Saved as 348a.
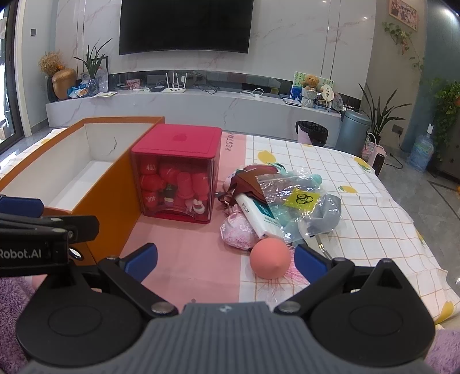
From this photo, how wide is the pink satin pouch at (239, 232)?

Roughly 4.4 cm.

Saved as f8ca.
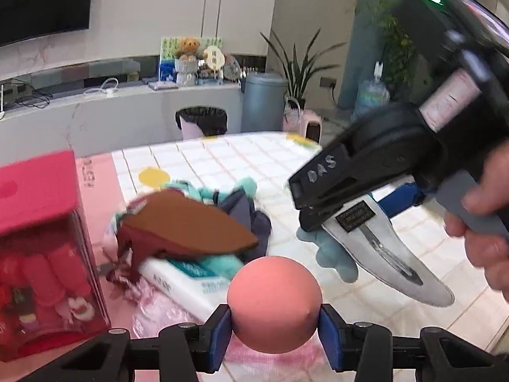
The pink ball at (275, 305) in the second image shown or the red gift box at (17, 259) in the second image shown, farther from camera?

The red gift box, it's more distant.

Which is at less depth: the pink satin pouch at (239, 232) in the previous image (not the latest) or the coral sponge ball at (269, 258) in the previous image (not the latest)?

The coral sponge ball is closest.

